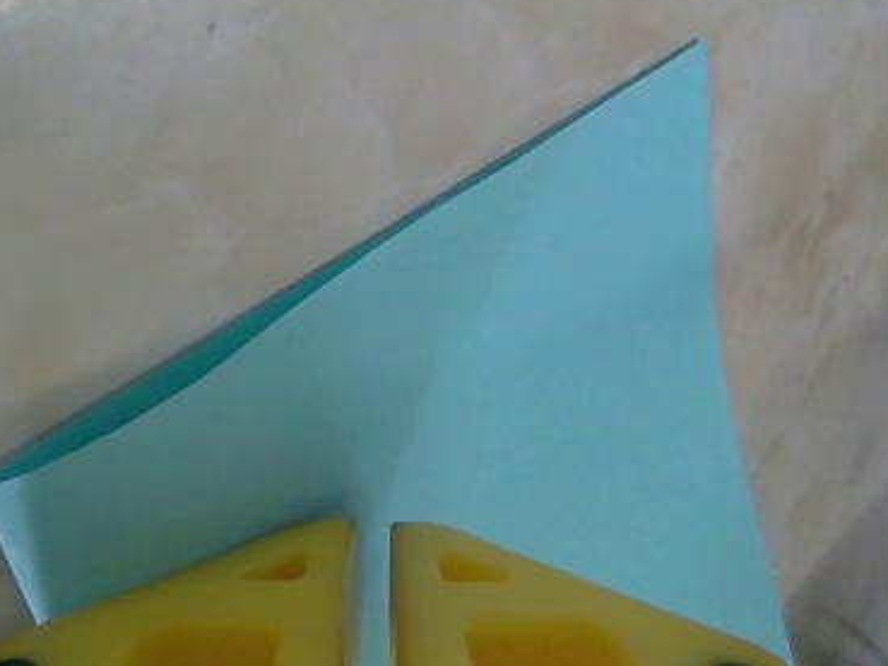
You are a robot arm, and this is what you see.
Operator: Determine if the end effector, advanced 0.04 meters along its pointing direction, would still be short of the paper @ (x=552, y=333).
Robot: No.
Operator: am I lined up on the paper @ (x=552, y=333) to within 0.01 meters
Robot: No.
